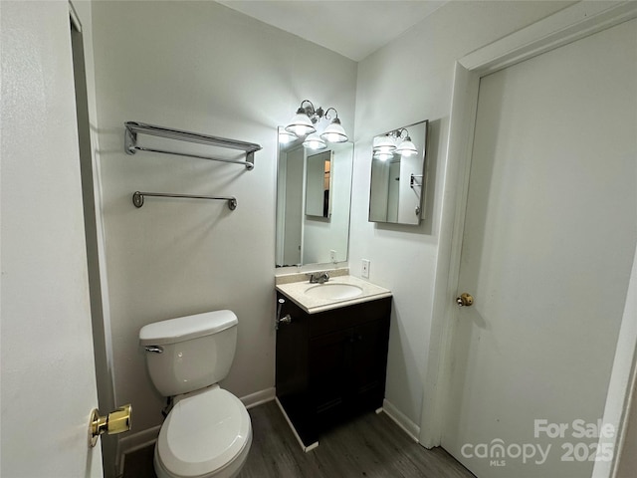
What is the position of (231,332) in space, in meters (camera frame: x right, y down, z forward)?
(-0.50, 0.53, 1.49)

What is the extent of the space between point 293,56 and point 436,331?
76.7 inches

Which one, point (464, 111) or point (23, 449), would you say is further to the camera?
point (464, 111)

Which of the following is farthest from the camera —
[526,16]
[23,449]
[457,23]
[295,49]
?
[295,49]

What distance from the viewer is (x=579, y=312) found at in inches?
41.1

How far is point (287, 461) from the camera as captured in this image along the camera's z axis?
1.46m

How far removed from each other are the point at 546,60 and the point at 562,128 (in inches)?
12.3

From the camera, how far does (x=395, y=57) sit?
1678 mm

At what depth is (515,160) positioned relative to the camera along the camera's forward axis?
1.22m

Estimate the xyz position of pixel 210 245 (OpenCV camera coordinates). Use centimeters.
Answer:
(-66, 4, 158)

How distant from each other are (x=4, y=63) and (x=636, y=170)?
5.17 feet

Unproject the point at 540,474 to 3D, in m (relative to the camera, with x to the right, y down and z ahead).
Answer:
(1.00, 1.06, 1.16)

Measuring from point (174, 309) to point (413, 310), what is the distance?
1429 mm

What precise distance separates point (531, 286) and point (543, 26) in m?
1.07

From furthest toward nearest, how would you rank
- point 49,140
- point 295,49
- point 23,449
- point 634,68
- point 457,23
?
1. point 295,49
2. point 457,23
3. point 634,68
4. point 49,140
5. point 23,449

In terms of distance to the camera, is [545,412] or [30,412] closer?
[30,412]

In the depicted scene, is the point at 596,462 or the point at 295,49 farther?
the point at 295,49

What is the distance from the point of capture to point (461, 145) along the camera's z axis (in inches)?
54.3

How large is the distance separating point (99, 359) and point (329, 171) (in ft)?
5.62

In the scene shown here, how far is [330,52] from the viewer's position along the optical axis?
73.0 inches

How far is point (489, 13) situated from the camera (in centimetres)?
121

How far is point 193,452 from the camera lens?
103 centimetres

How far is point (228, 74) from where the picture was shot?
154cm
